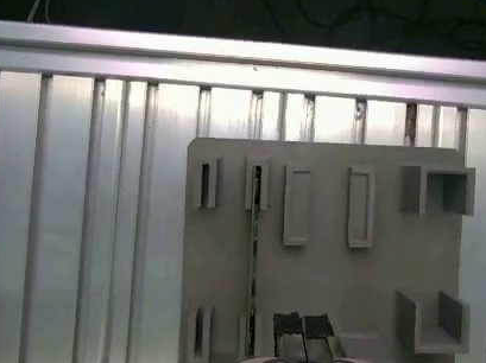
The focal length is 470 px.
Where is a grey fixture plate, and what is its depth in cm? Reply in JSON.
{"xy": [360, 221], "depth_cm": 34.4}
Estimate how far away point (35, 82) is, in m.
0.353
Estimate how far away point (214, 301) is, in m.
0.346
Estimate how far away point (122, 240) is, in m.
0.353
